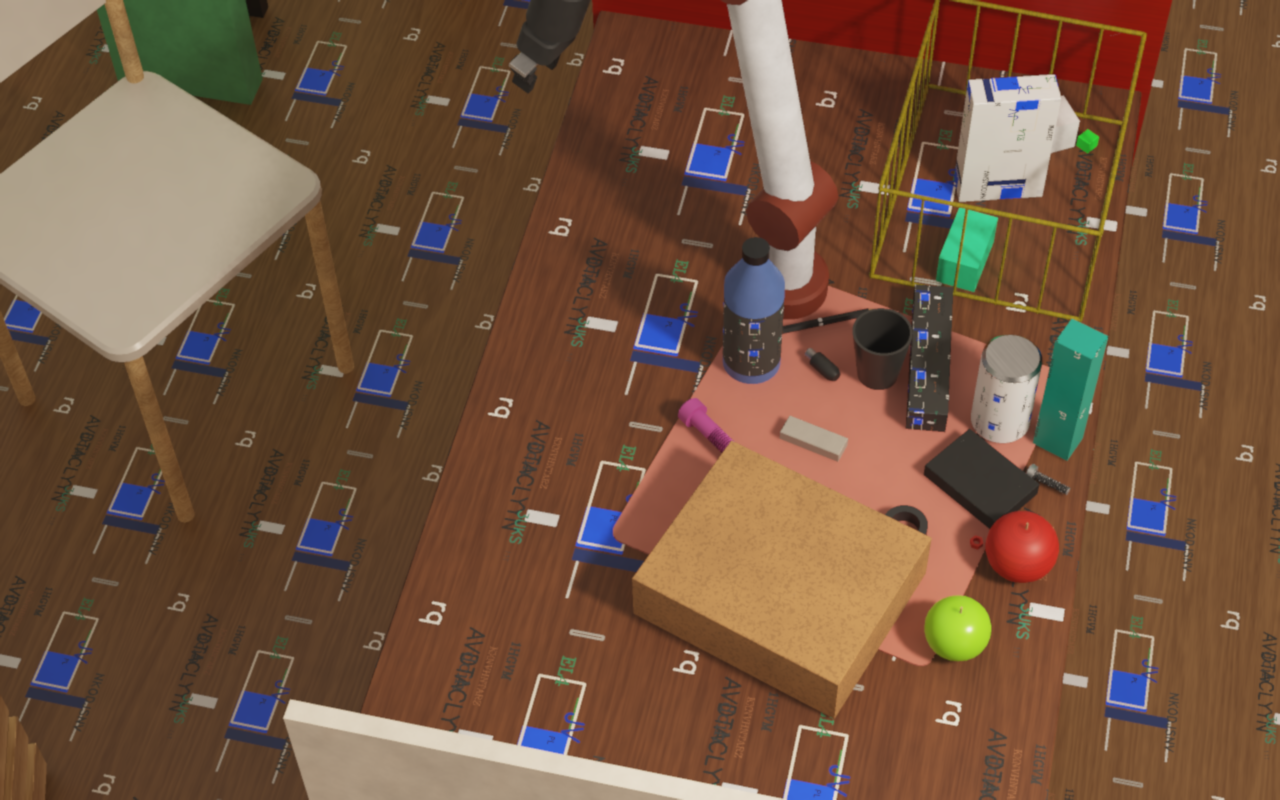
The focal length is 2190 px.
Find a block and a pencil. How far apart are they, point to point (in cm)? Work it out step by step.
Block: at (813, 438), depth: about 245.1 cm
Pencil: at (823, 321), depth: about 255.6 cm
Difference in the image plane: about 13.6 cm
Depth difference = 255.6 - 245.1 = 10.5 cm
Distance = sqrt(difference in the image plane^2 + depth difference^2) = sqrt(13.6^2 + 10.5^2) = 17.2 cm
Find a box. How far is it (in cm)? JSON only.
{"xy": [930, 358], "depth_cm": 248.9}
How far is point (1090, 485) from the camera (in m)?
3.556
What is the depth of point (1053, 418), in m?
2.404
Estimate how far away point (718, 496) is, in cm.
233.8
